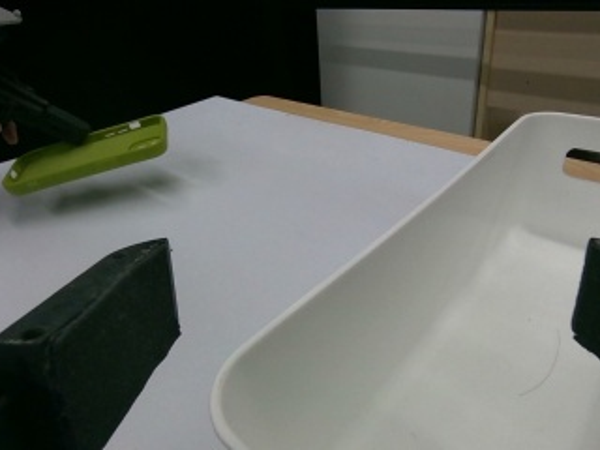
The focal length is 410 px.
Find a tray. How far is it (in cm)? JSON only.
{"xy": [420, 357], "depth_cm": 22.4}
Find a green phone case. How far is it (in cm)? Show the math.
Location: (117, 145)
Endpoints: (4, 178), (165, 132)
Size in the image = √((165 − 4)² + (178 − 132)²) = 167 px
Real size ≈ 15.7 cm
Depth = focal length × real size / size in the image = 410 × 15.7 / 167 = 38.5 cm
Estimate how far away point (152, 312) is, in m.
0.080
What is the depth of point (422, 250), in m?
0.197
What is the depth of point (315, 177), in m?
0.431
